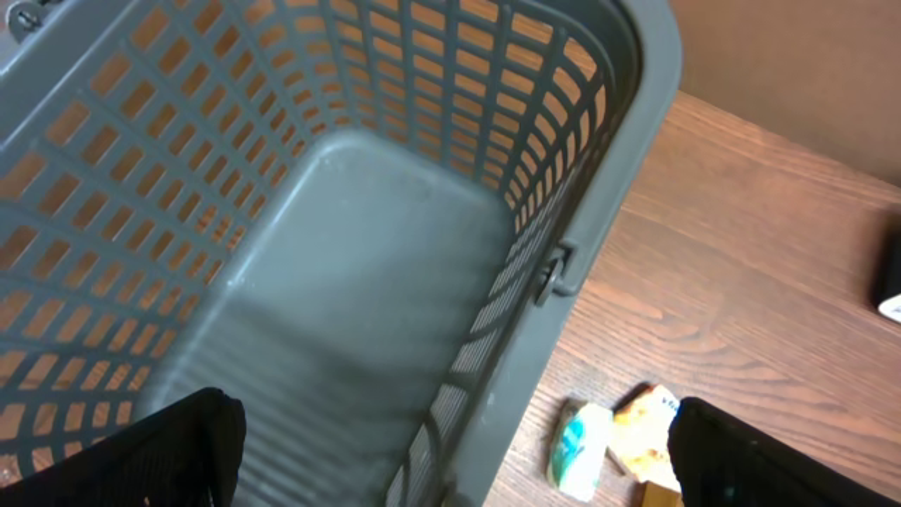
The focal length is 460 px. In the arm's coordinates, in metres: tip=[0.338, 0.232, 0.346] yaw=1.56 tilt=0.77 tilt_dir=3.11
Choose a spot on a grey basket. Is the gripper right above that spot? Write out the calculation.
Grey basket: at (352, 282)
Spot straight below the gripper: (444, 405)
Error right in the image ≈ -0.092 m
Error up in the image ≈ 0.116 m
Image right, in the arm's axes = (cos(yaw), sin(yaw)) = (cos(1.56), sin(1.56)) = (0.011, 1.000)
Image up, in the arm's axes = (-sin(yaw), cos(yaw)) = (-1.000, 0.011)
Move = error right · image right + error up · image up = -0.092 · (0.011, 1.000) + 0.116 · (-1.000, 0.011) = (-0.117, -0.091) m
Target = tip + move = (0.338, 0.232) + (-0.117, -0.091) = (0.221, 0.141) m
Distance to move = √((-0.117)² + (-0.091)²) = 0.148 m
Lined up (within 0.02 m)? 0.148 ≥ 0.02, so no
